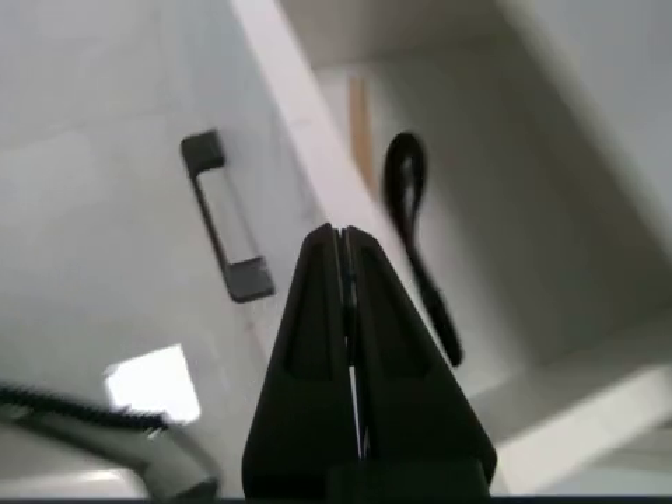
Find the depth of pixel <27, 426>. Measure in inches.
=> Pixel <27, 426> sits about 14.7 inches away.
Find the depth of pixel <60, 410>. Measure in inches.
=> Pixel <60, 410> sits about 16.0 inches away.
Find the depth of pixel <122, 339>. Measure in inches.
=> Pixel <122, 339> sits about 22.5 inches away.
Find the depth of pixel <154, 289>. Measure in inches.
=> Pixel <154, 289> sits about 22.9 inches away.
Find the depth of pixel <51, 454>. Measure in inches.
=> Pixel <51, 454> sits about 14.1 inches away.
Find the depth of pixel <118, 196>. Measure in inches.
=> Pixel <118, 196> sits about 24.0 inches away.
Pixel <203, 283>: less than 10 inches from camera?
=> no
